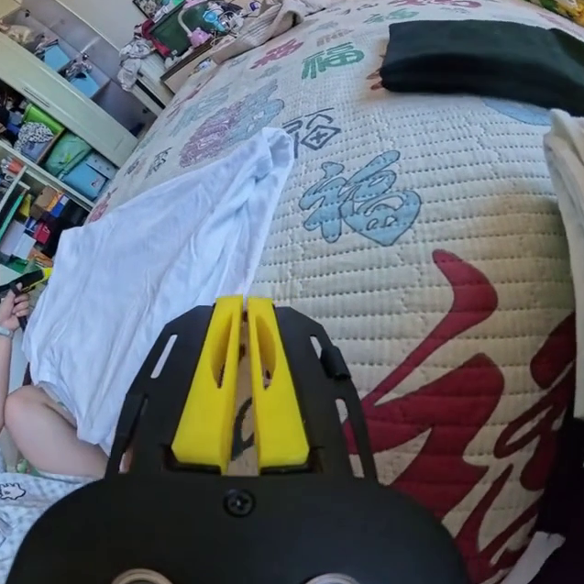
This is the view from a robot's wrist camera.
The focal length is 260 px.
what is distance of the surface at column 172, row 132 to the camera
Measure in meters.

around 0.463 meters

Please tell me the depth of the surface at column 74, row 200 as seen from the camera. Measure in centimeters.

around 153.6 centimeters

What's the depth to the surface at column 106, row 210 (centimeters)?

around 48.5 centimeters

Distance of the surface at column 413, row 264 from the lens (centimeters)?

around 14.3 centimeters

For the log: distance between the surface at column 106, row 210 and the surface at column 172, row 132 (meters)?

around 0.237 meters

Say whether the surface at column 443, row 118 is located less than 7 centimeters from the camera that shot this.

no

